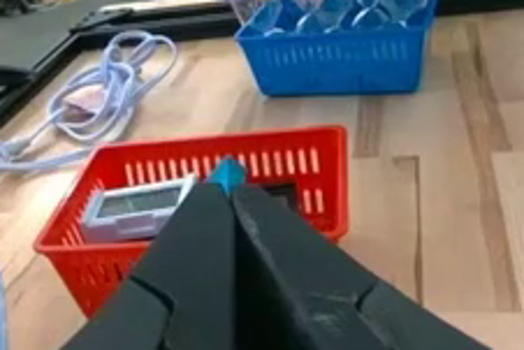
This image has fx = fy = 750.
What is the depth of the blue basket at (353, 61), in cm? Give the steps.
True span ≈ 14.1 cm
Edge pixels: (255, 81), (428, 38)
Span in the image = sqrt((428 - 255)^2 + (81 - 38)^2) = 178 px
Distance from the camera = focal length * true span / span in the image = 750 * 14.1 / 178 = 59.4 cm
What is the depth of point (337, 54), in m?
0.589
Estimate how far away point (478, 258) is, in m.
0.384
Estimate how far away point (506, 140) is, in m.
0.487
